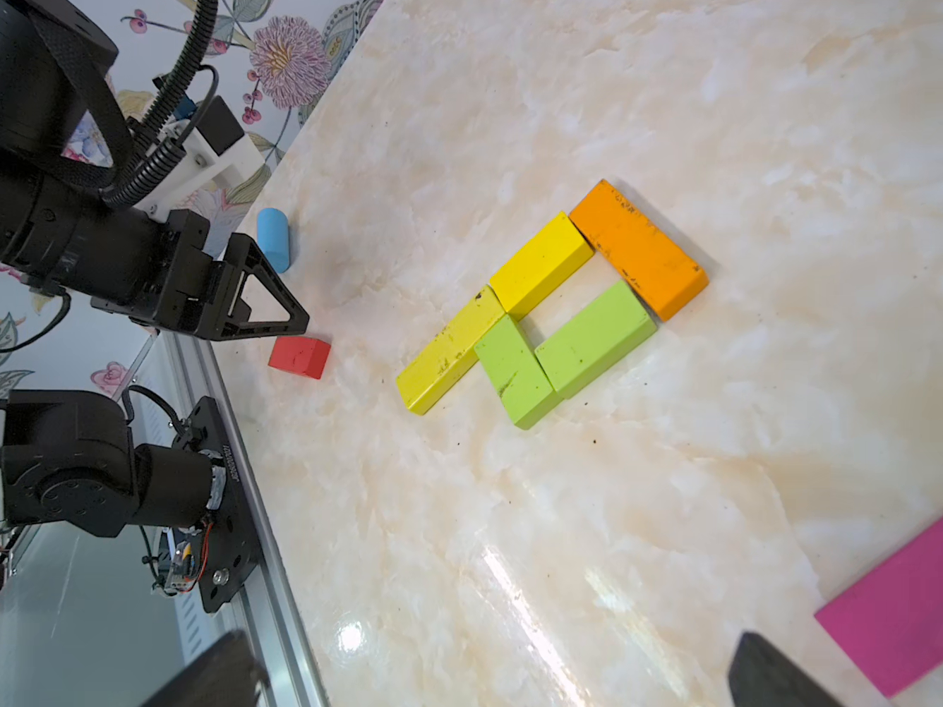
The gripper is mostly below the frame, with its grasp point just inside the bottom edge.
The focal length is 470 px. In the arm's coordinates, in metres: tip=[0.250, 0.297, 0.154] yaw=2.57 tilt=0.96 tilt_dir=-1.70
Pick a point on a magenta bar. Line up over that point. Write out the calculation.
Magenta bar: at (929, 600)
Spot straight below the gripper: (673, 632)
Error right in the picture ≈ 0.089 m
Error up in the picture ≈ 0.013 m
Picture right, in the arm's axes = (cos(yaw), sin(yaw)) = (cos(2.57), sin(2.57)) = (-0.841, 0.541)
Picture up, in the arm's axes = (-sin(yaw), cos(yaw)) = (-0.541, -0.841)
Move = error right × picture right + error up × picture up = 0.089 × (-0.841, 0.541) + 0.013 × (-0.541, -0.841) = (-0.082, 0.037) m
New position = tip + move = (0.250, 0.297) + (-0.082, 0.037) = (0.168, 0.334) m
Distance to move = √((-0.082)² + 0.037²) = 0.090 m
Lined up to begin with (within 0.02 m)? 0.090 ≥ 0.02, so no
